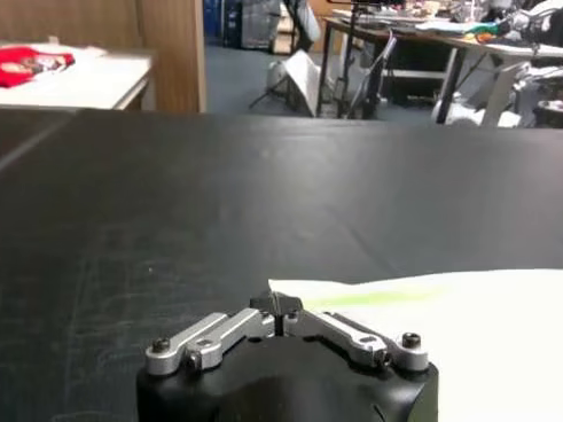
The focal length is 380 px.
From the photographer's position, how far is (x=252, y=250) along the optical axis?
0.932 feet

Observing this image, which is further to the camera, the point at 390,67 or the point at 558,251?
the point at 390,67

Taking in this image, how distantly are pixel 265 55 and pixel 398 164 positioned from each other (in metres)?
5.942

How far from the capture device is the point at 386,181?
405 mm

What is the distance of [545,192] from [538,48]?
137.4 cm

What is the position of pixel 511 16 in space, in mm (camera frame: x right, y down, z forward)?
(1359, -1147, 2291)

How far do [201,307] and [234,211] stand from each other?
11.7cm

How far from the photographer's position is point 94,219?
0.301 m

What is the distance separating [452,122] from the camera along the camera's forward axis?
9.222 ft

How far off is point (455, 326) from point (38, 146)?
0.451m

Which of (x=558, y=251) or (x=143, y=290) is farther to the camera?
(x=558, y=251)

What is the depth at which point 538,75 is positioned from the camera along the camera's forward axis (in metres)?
1.933

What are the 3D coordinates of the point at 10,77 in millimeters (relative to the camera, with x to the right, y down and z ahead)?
(-462, -228, 612)

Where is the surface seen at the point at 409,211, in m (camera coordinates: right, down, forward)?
(0.119, 0.001, 0.357)

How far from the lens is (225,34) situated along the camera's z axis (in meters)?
6.699

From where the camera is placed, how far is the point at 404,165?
0.447m

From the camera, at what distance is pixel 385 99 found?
13.002 ft

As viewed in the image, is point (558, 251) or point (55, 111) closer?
point (558, 251)

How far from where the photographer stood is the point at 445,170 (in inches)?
17.47

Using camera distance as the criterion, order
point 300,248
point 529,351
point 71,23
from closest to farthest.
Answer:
point 529,351, point 300,248, point 71,23

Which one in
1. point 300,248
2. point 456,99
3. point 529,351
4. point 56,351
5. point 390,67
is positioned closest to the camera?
point 56,351

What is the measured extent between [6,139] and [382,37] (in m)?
2.070

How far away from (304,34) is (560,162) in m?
3.596
